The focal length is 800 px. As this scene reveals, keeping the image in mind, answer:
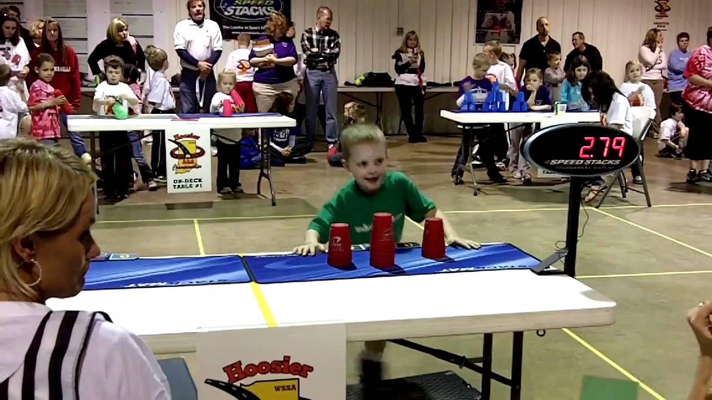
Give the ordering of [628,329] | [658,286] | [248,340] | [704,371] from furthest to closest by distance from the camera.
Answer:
[658,286]
[628,329]
[248,340]
[704,371]

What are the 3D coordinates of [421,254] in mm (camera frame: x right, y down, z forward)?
(225, 187, 2742)

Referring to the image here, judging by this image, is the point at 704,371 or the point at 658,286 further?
the point at 658,286

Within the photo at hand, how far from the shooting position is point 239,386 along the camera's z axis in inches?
74.5

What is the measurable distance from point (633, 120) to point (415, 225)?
7.96 feet

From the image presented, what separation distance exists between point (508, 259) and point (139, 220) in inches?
172

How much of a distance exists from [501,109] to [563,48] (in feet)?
21.0

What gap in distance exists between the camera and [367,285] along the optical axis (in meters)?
2.37

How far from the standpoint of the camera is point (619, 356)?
12.0ft

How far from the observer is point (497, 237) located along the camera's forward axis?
5.97 meters

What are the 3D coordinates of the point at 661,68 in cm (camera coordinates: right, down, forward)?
(495, -213, 1304)

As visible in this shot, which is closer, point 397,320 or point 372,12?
point 397,320

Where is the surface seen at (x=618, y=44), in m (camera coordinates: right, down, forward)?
(4.58, -2.71, 14.02)

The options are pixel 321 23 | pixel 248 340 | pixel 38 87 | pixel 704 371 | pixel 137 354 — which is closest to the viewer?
pixel 137 354

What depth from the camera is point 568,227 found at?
2.48m

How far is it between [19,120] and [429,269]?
550 centimetres

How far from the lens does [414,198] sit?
10.3ft

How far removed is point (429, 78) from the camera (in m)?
13.3

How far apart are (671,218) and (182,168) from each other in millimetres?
4083

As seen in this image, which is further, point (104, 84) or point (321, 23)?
point (321, 23)

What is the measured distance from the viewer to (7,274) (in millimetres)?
1152

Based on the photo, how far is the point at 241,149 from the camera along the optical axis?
9.36 meters

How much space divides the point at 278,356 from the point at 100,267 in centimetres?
90
